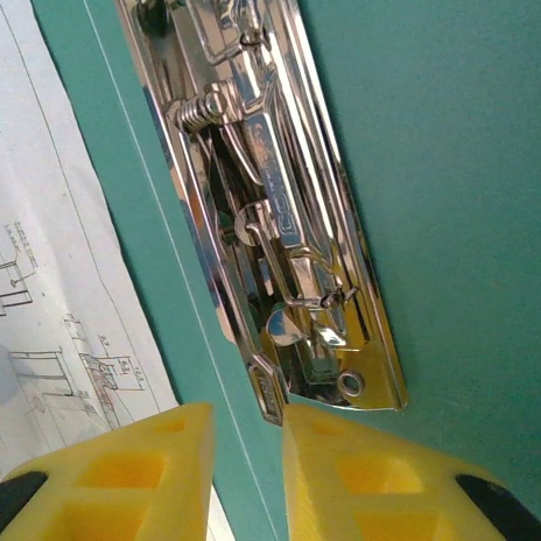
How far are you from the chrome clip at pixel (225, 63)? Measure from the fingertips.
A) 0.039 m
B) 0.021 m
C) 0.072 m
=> C
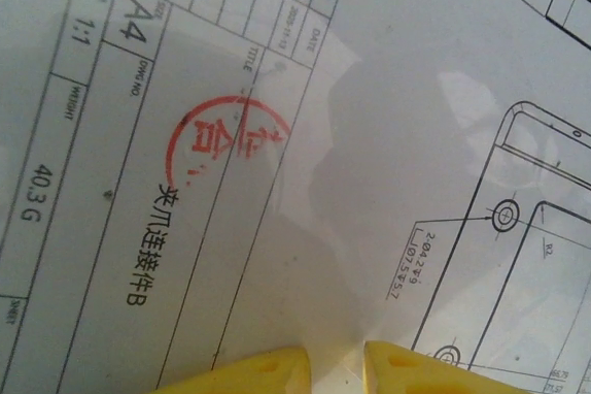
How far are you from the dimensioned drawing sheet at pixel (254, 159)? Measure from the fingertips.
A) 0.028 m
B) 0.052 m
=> B
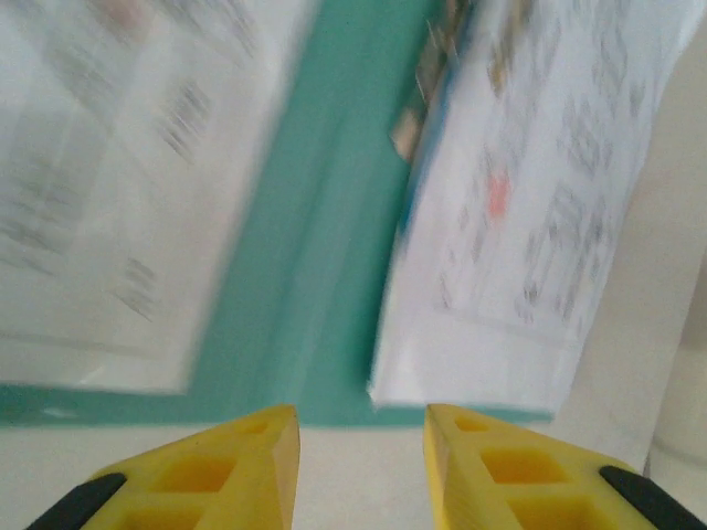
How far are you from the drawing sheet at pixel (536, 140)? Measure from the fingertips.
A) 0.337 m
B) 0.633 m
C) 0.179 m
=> C
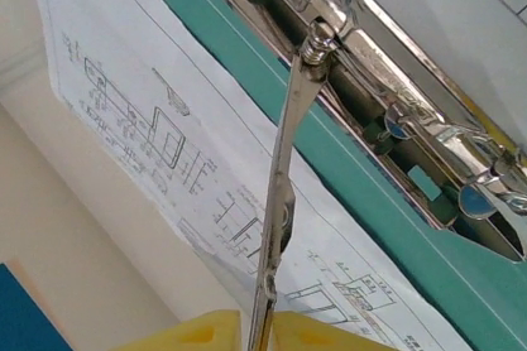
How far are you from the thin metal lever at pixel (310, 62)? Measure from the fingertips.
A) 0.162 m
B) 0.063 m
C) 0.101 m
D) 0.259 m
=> B
